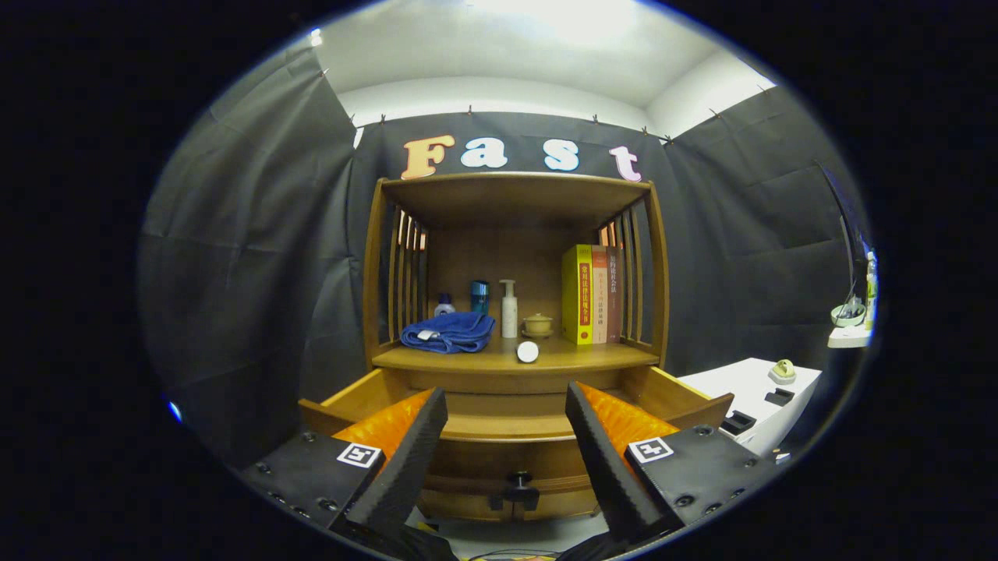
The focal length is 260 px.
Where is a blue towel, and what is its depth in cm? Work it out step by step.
Location: (462, 329)
Edge pixels: (401, 333), (491, 333)
Span in the image = 491 - 401 = 90 px
Physical span: about 19.7 cm
Distance = focal length * physical span / span in the image = 260 * 19.7 / 90 = 56.9 cm
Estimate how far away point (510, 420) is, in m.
0.437
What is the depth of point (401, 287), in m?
0.564
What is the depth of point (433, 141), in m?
1.208
